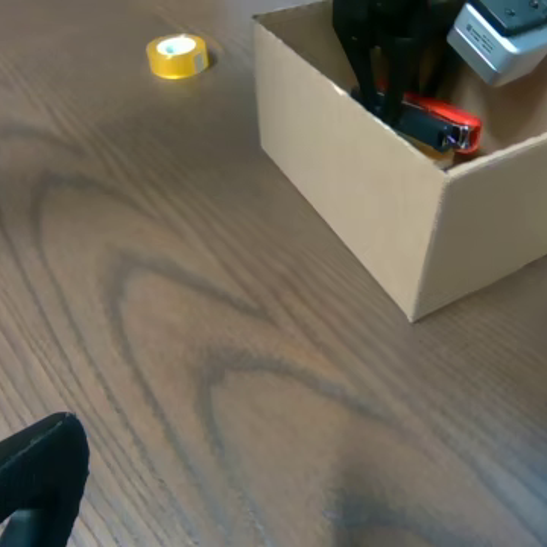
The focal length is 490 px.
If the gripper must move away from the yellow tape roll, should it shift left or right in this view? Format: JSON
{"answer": "right"}
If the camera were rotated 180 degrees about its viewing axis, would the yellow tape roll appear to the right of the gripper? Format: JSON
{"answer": "yes"}
